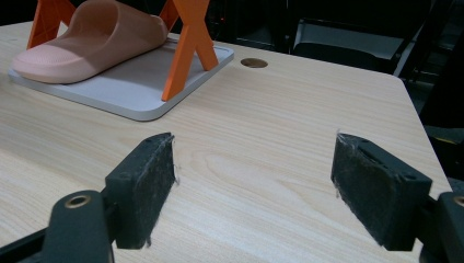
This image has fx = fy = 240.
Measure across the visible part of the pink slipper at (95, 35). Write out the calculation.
Real size ≈ 20.5 cm
Opposite edges: (16, 71), (146, 13)
Apparent size = √((146 - 16)² + (71 - 13)²) = 142 px
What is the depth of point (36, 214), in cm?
16.6
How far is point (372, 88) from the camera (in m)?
0.374
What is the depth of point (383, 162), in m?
0.071
